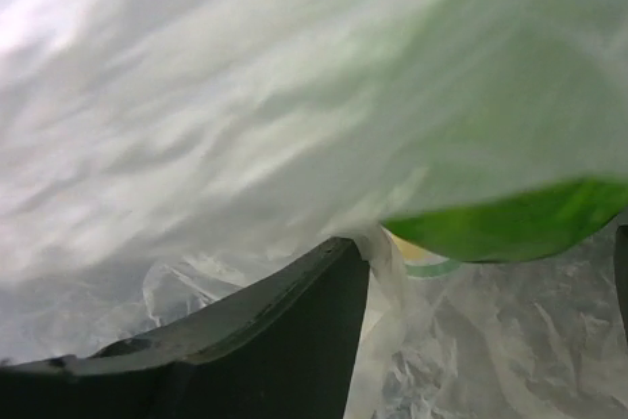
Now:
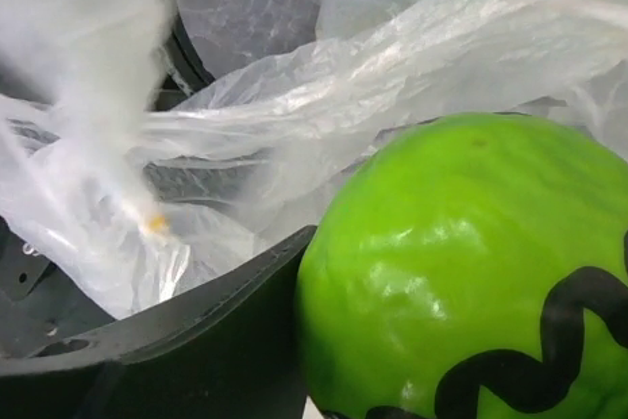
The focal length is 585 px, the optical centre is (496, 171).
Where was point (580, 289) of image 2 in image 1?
moved
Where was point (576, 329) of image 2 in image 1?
moved
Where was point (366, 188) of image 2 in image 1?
moved
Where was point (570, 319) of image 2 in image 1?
moved
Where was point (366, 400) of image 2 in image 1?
moved
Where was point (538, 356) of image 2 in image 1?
out of view
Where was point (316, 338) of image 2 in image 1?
on the gripper
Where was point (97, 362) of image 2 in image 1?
on the gripper
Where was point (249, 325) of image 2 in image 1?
on the gripper
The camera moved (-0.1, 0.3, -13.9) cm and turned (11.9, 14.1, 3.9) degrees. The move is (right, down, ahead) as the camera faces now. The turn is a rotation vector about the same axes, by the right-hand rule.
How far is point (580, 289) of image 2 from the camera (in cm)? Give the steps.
Match in image 1: it moved, so can't triangulate
Depth ≈ 9.6 cm
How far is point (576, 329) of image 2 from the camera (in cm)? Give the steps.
Match in image 1: it moved, so can't triangulate
Depth ≈ 9.5 cm
